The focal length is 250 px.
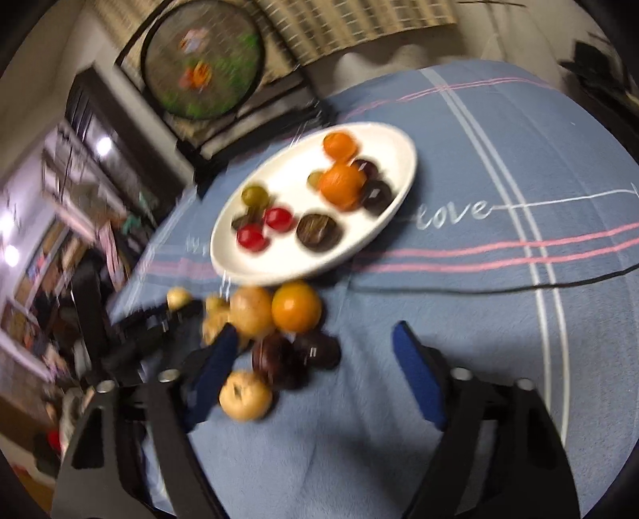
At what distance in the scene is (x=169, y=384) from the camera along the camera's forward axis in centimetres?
6.4

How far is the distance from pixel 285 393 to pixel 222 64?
20.86 inches

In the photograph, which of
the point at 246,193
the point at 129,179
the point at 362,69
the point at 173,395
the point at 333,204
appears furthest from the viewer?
the point at 129,179

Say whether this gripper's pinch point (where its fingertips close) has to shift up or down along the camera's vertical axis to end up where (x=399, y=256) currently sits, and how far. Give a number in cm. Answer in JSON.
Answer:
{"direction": "up", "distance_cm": 4.0}

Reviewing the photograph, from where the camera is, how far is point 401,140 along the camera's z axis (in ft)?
0.739

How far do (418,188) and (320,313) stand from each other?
14.5 cm

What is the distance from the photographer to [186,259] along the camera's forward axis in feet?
1.133

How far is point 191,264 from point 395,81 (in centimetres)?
52.5

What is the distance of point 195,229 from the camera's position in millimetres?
411

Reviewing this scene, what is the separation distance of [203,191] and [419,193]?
49.9cm

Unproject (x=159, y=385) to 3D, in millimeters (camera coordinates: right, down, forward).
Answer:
(-53, 42, 62)

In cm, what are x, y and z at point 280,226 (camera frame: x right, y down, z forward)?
(-3.7, -3.5, 25.1)

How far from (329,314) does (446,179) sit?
0.532ft

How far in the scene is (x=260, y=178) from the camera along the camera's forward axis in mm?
350

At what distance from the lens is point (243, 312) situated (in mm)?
183

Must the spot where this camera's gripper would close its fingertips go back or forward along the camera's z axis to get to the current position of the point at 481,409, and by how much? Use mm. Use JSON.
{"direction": "back", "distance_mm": 81}

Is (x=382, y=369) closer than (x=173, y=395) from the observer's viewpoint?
No

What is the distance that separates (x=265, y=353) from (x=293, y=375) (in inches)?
0.94

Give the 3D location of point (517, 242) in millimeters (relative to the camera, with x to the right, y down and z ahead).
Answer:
(142, -13, 130)

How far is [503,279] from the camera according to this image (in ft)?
0.413

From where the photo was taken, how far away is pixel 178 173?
147.1 cm

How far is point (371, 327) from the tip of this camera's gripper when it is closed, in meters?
0.049

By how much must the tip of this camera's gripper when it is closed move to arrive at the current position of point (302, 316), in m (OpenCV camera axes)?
(-0.011, 0.003, 0.041)

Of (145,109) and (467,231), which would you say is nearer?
(467,231)

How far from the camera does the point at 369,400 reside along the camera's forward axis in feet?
0.424

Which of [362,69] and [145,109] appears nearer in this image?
[362,69]

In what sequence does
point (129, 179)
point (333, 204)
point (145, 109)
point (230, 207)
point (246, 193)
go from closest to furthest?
point (333, 204)
point (246, 193)
point (230, 207)
point (145, 109)
point (129, 179)
